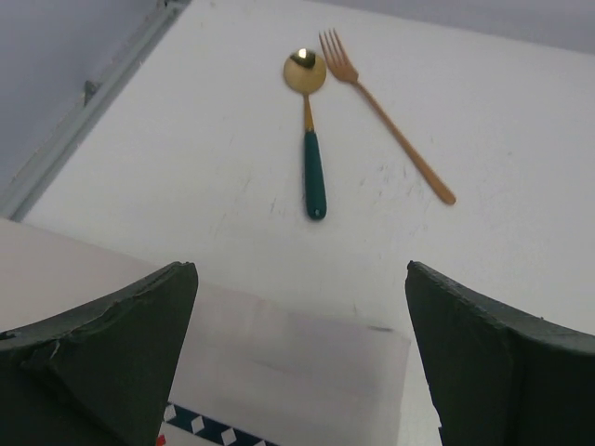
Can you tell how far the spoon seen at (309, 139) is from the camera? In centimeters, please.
29.9 cm
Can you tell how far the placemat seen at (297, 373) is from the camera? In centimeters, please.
21.5 cm
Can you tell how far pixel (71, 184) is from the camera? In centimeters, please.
27.7 cm
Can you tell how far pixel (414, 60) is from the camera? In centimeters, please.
37.2 cm
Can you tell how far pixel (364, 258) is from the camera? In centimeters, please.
25.5 cm
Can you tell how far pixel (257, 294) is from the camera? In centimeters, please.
23.8 cm
